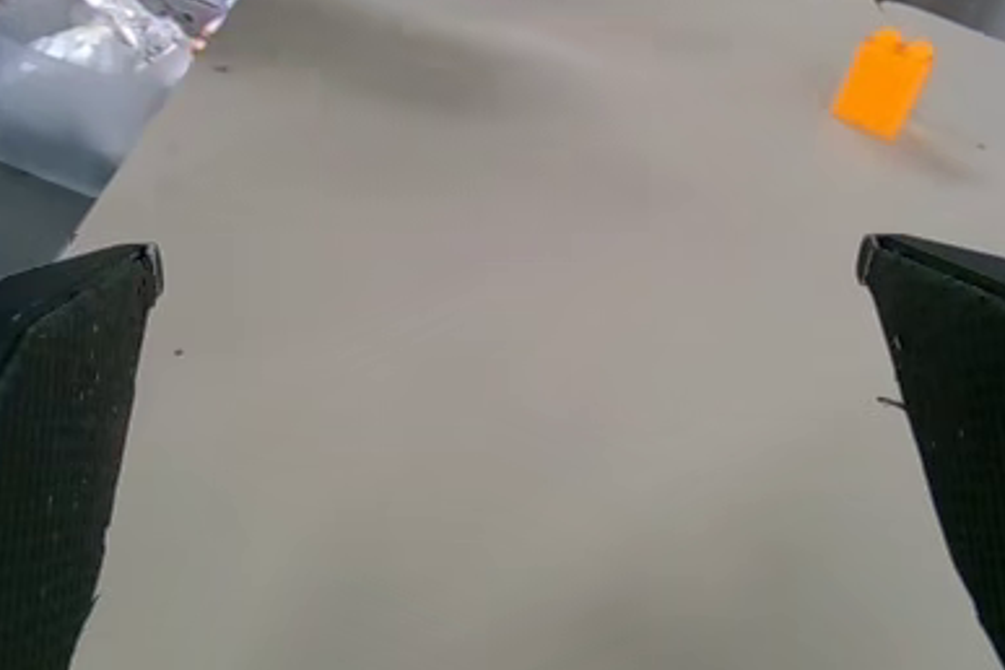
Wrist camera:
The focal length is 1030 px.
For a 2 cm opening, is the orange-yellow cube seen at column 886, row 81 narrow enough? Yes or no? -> no
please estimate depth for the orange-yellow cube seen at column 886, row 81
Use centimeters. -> The distance from the camera to the orange-yellow cube seen at column 886, row 81 is 48.1 cm.
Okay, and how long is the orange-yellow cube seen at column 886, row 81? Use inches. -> Along its longest axis, the orange-yellow cube seen at column 886, row 81 measures 1.8 in.
